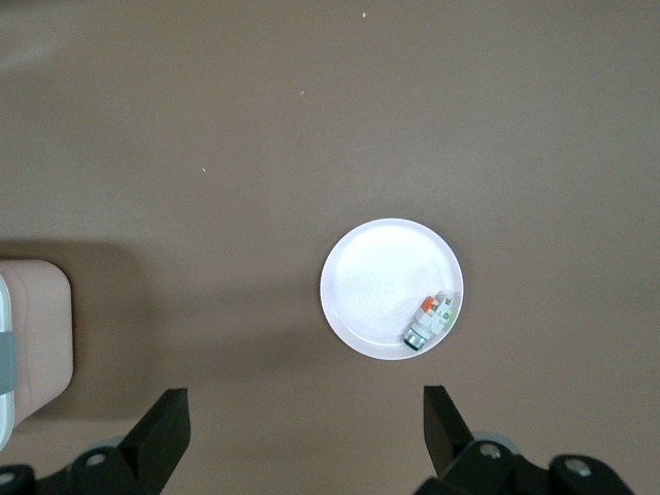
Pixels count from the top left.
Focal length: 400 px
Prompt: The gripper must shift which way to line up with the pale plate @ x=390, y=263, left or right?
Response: right

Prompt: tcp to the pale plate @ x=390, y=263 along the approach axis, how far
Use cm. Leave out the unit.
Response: 36.6

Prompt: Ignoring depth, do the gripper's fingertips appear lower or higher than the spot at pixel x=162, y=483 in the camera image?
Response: higher

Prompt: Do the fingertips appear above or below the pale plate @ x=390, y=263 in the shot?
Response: below

